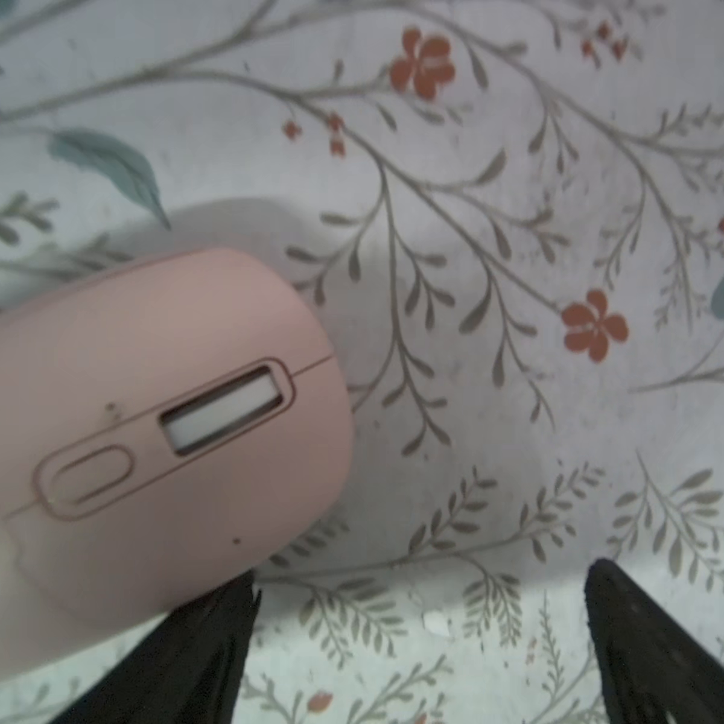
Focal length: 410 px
Measure the sideways offset of the loose peach-pink mouse at (110, 439) from the jaws. Reply in plain English.
Answer: The left/right displacement of the loose peach-pink mouse at (110, 439) relative to the tool tip is 53 mm left.
Looking at this photo, what's the depth of the loose peach-pink mouse at (110, 439)? Reply in plain English.
Answer: The estimated depth of the loose peach-pink mouse at (110, 439) from the camera is 68 mm.
The loose peach-pink mouse at (110, 439): does the gripper go up or down in its camera picture to point straight at it? Reply in plain English.
Answer: Seen from the hand camera, aiming at the loose peach-pink mouse at (110, 439) calls for a shift up.
